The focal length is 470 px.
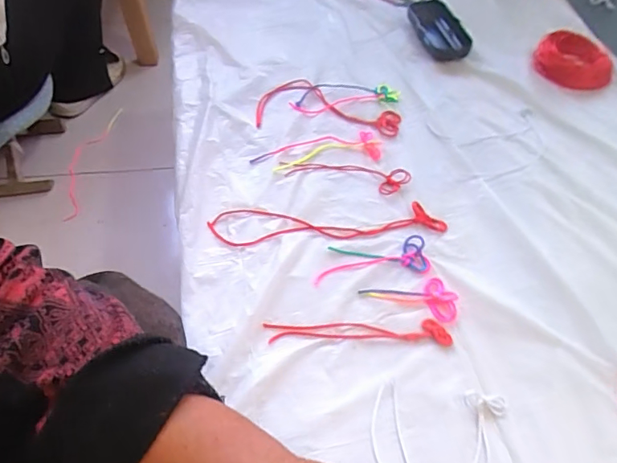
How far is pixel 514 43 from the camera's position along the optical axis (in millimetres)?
620

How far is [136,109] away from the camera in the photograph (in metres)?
1.189

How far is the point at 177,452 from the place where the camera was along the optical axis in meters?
0.213

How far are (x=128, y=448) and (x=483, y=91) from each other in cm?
53.0

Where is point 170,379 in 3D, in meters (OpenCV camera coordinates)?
(-0.066, 0.071, 0.226)

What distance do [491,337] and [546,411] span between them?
6.4 centimetres

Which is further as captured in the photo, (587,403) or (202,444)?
(587,403)

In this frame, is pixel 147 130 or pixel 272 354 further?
pixel 147 130

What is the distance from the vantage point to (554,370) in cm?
35.9

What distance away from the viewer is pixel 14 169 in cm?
101.7

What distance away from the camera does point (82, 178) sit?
41.59 inches

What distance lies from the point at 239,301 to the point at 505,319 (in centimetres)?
21.9

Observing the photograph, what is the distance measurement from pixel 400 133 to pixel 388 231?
0.142 metres

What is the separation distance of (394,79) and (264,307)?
0.347 metres

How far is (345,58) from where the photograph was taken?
61.9 cm

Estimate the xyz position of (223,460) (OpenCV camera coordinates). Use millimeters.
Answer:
(-38, 102, 211)

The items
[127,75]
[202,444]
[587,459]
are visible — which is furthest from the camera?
[127,75]

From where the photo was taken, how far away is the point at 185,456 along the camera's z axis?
0.697 ft

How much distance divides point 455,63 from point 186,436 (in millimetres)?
545

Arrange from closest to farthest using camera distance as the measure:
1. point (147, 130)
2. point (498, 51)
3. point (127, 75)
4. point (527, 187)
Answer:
1. point (527, 187)
2. point (498, 51)
3. point (147, 130)
4. point (127, 75)

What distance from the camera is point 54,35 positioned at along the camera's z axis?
1.175m

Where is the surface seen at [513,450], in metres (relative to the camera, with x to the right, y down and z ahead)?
(0.144, 0.154, 0.330)
